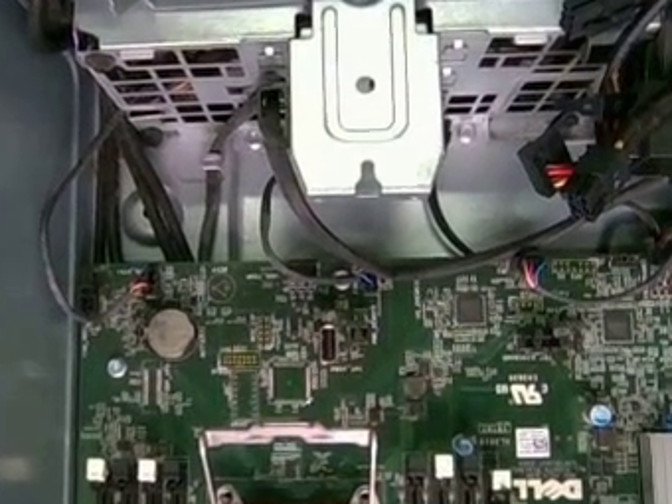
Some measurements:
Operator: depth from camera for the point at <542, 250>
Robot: About 33.5 cm from the camera.
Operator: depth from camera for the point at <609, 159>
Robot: About 24.4 cm from the camera.
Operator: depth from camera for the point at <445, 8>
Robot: About 25.8 cm from the camera.
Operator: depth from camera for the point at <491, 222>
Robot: About 34.2 cm from the camera.
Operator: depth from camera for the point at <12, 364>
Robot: About 25.5 cm from the camera.
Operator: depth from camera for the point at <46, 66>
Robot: About 29.1 cm from the camera.
